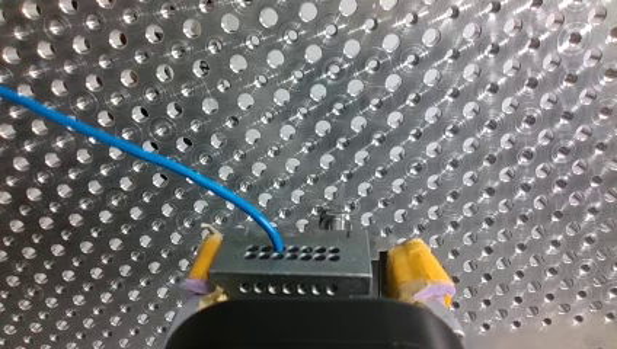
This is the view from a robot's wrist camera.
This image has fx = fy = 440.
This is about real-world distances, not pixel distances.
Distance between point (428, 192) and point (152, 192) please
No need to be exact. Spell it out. Sixteen centimetres.
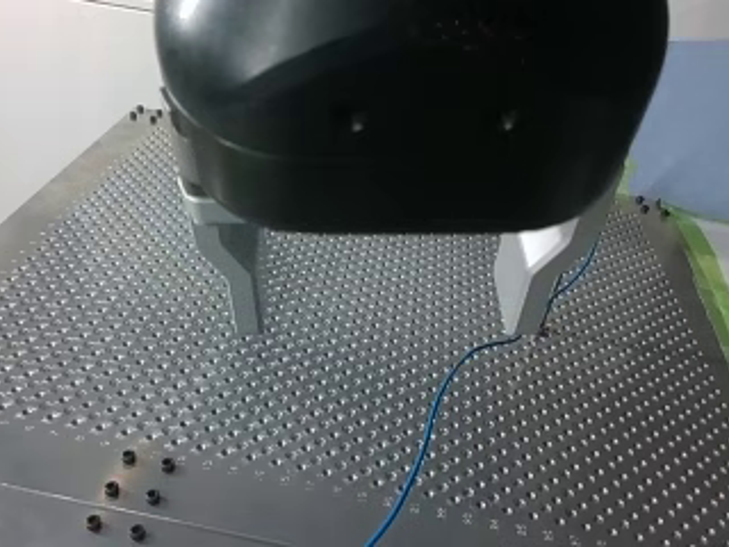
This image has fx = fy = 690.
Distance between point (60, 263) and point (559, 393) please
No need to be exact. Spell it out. Fifty-one centimetres.
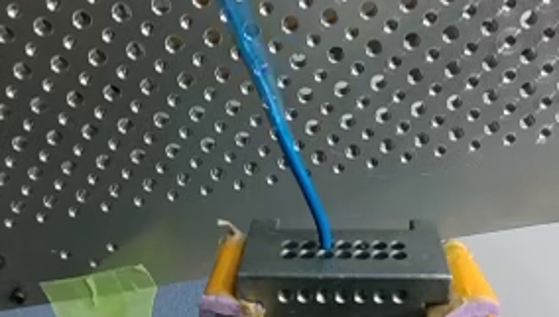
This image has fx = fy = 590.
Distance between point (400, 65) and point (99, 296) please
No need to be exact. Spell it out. Twenty-five centimetres.
